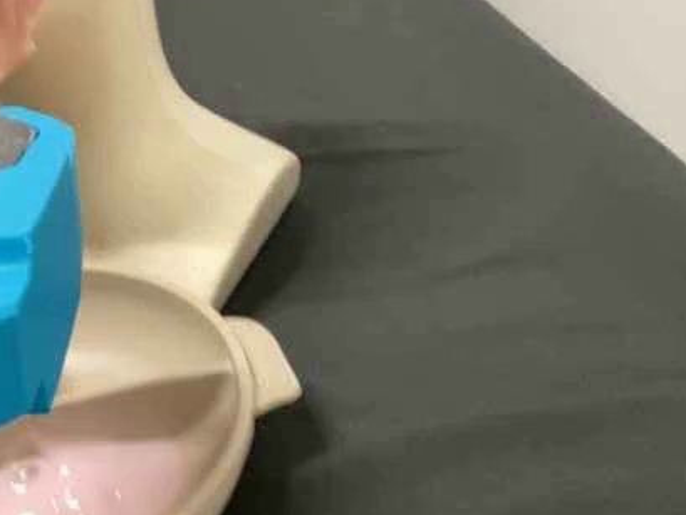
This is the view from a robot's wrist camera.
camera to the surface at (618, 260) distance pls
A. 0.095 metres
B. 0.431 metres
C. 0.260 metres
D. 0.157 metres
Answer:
B
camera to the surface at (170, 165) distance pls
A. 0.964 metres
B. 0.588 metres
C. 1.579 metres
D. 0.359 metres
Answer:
D
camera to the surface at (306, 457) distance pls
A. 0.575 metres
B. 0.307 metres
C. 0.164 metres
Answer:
B
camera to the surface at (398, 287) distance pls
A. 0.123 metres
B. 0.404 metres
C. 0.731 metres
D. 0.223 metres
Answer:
B
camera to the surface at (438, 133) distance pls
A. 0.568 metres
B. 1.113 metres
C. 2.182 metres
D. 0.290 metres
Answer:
A
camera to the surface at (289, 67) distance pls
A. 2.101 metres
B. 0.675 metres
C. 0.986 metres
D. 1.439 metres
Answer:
B
